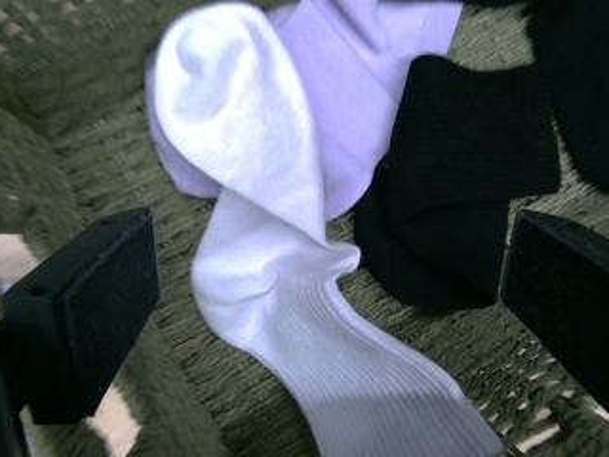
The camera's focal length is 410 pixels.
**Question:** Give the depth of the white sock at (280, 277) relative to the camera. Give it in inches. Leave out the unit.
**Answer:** 8.1

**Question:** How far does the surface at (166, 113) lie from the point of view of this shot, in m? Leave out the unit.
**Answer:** 0.184

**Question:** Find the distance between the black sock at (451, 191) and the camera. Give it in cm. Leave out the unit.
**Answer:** 20.0

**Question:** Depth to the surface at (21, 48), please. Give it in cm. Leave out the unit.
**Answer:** 18.5

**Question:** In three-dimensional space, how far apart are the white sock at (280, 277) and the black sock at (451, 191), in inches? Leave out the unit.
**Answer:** 3.7

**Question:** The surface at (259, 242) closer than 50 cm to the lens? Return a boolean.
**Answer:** true

